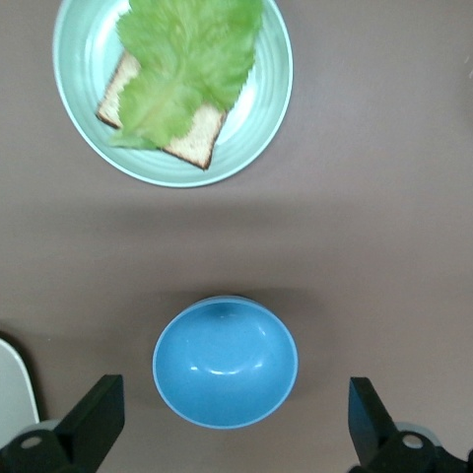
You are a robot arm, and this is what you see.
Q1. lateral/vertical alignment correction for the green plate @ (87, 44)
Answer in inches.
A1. left: 5.5in, up: 8.5in

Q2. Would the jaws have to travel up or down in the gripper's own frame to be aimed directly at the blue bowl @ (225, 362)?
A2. down

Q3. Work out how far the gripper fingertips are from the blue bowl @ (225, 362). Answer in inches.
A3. 9.6in

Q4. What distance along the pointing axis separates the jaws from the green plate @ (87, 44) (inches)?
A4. 7.1in

